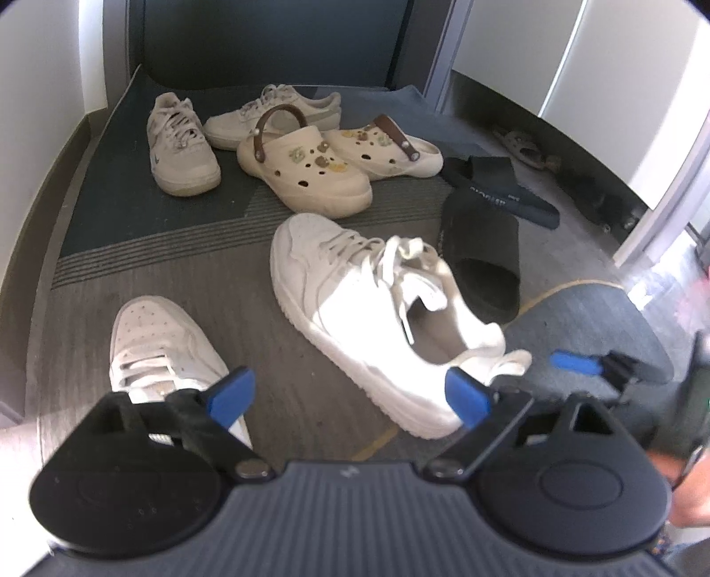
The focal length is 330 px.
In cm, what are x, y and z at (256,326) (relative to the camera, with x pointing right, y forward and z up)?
(-10.4, 33.5, -3.3)

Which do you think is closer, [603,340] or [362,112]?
[603,340]

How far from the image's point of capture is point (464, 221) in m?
0.44

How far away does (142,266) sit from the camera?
0.35 meters

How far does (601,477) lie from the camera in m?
0.05

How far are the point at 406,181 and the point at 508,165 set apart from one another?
22.5 cm

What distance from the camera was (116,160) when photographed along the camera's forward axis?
0.48 meters

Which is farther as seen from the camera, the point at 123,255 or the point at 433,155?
the point at 433,155

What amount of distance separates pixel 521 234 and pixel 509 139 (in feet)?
1.80

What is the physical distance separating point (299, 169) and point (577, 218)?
0.72 m

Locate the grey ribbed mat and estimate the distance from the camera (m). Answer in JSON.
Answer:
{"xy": [133, 249], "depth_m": 0.364}

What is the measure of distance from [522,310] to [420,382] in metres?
0.27

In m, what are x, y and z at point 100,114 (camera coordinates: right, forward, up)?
(-0.625, 0.536, 0.440)

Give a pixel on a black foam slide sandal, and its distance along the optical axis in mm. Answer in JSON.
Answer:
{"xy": [484, 253], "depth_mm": 402}

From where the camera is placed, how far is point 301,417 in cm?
28.3

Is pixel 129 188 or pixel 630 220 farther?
pixel 630 220

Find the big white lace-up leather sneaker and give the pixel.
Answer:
(373,320)

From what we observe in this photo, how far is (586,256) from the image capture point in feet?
1.94

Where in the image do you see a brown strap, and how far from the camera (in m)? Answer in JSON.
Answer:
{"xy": [259, 144], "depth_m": 0.452}

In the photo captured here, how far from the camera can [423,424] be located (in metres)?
0.27

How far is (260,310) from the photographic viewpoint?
1.143 feet
